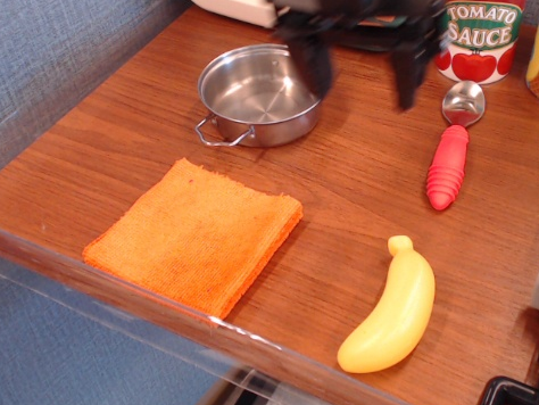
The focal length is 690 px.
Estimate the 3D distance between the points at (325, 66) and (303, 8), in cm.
5.1
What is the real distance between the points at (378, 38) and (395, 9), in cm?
2.4
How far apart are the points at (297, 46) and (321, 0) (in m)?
0.04
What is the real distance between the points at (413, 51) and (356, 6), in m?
0.04
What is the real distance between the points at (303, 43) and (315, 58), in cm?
1.7
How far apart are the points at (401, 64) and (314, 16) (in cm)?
6.1
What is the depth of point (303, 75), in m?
0.40
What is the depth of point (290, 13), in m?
0.39
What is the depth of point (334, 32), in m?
0.38
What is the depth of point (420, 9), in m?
0.35
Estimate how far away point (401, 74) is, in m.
0.37
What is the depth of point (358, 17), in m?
0.36
